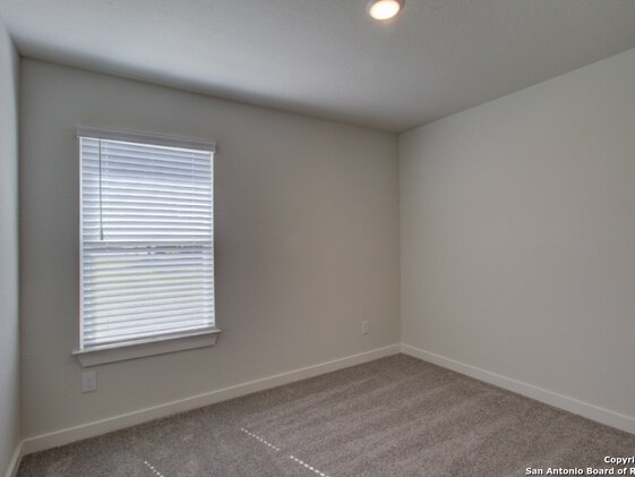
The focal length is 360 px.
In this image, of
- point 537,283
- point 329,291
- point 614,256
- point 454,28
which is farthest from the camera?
point 329,291

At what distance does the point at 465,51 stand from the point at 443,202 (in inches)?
59.7

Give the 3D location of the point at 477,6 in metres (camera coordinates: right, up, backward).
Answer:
(0.78, 1.14, -1.78)

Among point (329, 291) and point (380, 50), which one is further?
point (329, 291)

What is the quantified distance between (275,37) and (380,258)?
7.83ft

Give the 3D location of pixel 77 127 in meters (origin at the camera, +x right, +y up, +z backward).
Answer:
(-1.52, 0.70, -2.29)

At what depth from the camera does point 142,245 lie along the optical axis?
249cm

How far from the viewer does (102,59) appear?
7.29ft

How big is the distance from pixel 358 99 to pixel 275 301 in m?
1.81

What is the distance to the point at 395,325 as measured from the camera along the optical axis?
392 cm

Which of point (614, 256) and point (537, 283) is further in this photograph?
point (537, 283)

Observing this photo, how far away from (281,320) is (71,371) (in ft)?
4.95

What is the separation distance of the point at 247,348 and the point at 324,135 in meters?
2.02

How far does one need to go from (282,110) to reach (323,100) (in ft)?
1.32

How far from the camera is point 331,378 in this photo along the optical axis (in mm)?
3229

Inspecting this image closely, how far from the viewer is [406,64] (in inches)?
92.5

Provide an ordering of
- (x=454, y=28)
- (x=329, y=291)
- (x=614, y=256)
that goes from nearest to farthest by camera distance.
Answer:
(x=454, y=28) → (x=614, y=256) → (x=329, y=291)

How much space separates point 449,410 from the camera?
2.60 meters

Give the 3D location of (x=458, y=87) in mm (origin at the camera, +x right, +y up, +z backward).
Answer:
(1067, 1135, -2730)

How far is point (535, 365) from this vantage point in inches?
108

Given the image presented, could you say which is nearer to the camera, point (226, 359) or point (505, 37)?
point (505, 37)

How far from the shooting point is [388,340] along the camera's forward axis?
386 cm

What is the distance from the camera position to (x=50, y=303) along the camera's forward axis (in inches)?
87.9
